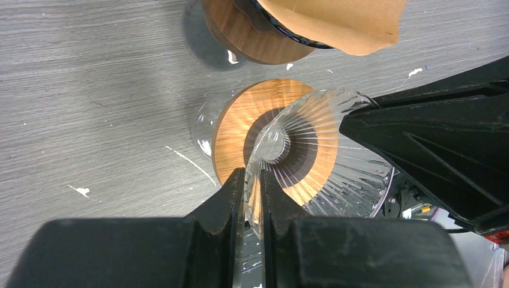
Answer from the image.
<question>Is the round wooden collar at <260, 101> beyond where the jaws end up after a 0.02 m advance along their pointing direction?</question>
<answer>Yes.</answer>
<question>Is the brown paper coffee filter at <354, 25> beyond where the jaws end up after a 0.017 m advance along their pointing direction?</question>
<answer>Yes.</answer>
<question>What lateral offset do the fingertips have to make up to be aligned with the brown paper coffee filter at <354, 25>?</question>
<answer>Right 4.7 cm.</answer>
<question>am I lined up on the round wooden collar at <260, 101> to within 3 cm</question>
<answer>Yes.</answer>
